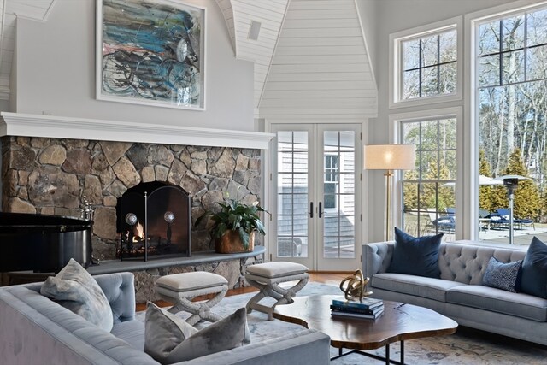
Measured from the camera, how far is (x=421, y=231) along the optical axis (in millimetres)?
6855

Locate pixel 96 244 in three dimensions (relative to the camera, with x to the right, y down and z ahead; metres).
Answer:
(-1.87, 0.65, 5.48)

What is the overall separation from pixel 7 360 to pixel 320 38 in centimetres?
559

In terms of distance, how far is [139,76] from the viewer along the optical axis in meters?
5.80

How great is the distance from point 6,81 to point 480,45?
527 cm

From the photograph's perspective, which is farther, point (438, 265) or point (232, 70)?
point (232, 70)

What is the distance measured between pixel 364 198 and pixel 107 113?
12.1 feet

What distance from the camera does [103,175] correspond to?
5535mm

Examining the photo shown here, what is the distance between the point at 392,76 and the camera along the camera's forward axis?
711 cm

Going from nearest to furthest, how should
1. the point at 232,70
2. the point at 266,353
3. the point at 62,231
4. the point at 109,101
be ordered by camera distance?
the point at 266,353 → the point at 62,231 → the point at 109,101 → the point at 232,70

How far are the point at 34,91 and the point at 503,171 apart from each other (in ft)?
16.8

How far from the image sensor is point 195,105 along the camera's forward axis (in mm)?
6273

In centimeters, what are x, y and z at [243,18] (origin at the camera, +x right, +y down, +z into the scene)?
(-38, -204, 647)

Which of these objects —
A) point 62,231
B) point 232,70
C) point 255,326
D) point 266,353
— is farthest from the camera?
point 232,70

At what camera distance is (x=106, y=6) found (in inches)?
218

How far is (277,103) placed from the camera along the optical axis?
7.39 m

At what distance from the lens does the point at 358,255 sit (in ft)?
24.3

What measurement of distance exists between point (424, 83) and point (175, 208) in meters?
3.58

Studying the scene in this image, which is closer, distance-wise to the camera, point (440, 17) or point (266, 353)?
point (266, 353)

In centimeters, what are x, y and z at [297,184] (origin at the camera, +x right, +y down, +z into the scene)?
(35, 2, 746)

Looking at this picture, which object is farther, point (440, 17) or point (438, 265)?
point (440, 17)

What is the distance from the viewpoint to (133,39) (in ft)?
18.8

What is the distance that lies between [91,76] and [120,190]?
1239 mm
